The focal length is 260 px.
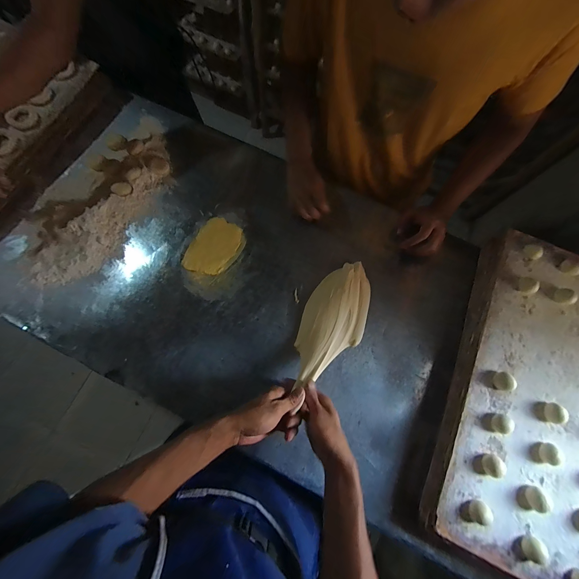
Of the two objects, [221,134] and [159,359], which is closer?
[159,359]

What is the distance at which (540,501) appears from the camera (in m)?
0.409

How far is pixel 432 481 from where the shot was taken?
44.9 cm

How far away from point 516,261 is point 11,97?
45.66 inches

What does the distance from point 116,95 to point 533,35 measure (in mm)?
957

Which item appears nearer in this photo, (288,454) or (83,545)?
(83,545)

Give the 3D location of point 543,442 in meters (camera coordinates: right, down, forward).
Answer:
(0.440, 0.265, 0.441)

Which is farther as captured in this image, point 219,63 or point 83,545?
point 219,63

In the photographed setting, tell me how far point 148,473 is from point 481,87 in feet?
2.530

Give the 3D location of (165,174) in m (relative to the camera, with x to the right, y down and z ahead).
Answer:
(-0.313, -0.290, 0.642)

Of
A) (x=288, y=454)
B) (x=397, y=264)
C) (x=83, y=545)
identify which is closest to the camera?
(x=83, y=545)

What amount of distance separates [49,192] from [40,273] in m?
0.213

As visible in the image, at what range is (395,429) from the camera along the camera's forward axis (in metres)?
0.495

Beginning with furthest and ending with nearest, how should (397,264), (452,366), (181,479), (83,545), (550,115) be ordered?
(550,115), (397,264), (452,366), (181,479), (83,545)

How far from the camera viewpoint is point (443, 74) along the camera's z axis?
1.338 ft

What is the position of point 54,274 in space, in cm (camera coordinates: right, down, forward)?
(-51.7, -3.3, 56.1)

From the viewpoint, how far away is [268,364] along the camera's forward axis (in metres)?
0.523

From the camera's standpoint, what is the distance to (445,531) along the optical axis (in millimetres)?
412

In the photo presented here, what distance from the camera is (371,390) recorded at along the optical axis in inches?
20.35

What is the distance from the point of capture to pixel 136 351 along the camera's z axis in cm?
52.1

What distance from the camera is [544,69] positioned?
0.401 meters

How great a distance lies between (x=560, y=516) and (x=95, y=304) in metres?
0.929

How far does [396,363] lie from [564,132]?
5.161 feet
